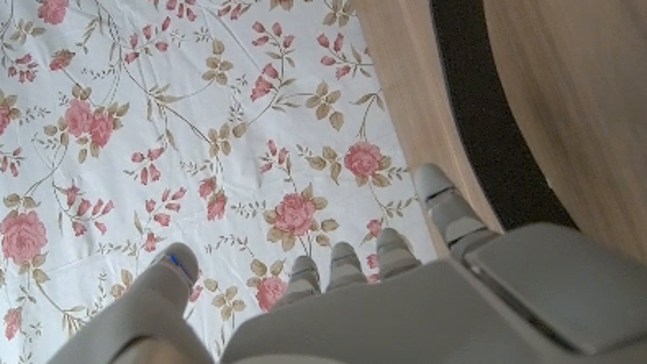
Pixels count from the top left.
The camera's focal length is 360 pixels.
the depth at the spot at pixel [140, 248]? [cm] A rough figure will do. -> 52
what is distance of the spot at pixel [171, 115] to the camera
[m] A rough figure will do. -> 0.55
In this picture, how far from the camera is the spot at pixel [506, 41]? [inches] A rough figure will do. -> 9
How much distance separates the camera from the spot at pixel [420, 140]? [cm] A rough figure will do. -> 44
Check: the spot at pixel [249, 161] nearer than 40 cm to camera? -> no
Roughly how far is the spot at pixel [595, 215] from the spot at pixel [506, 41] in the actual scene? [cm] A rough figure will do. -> 10
